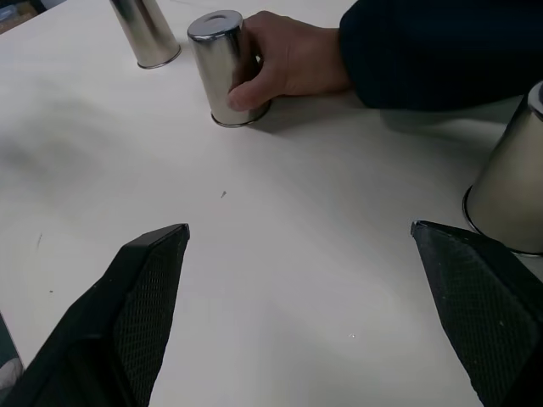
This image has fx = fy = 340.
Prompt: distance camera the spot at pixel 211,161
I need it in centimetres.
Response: Around 28.5 cm.

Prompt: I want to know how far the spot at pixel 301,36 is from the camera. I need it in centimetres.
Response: Around 26.4 cm.

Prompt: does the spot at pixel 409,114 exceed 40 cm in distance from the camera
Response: No.

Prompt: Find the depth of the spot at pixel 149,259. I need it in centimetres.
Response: Around 7.3 cm.

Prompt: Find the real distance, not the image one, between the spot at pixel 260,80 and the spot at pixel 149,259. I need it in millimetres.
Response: Around 226 mm.

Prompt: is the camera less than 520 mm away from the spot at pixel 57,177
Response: Yes.

